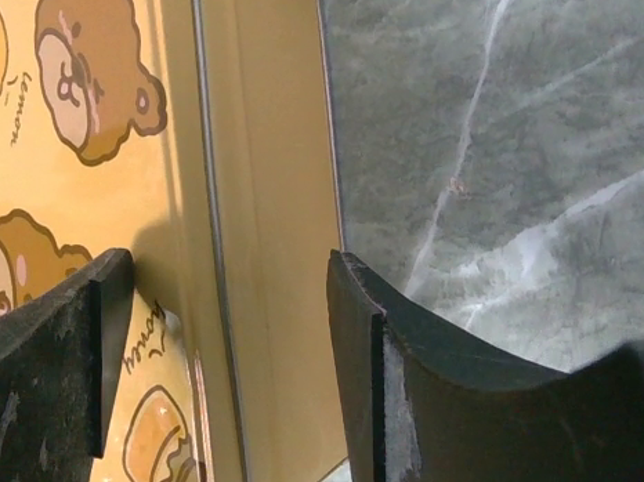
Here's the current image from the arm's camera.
**Question:** How far is the gold tin @ (107, 80) from me, looking through this camera?
**Answer:** 150 mm

**Question:** Can you confirm the jaws are lined up with the gold tin @ (107, 80) to within 19 mm? Write 1 for yes and 0 for no.
**Answer:** 0

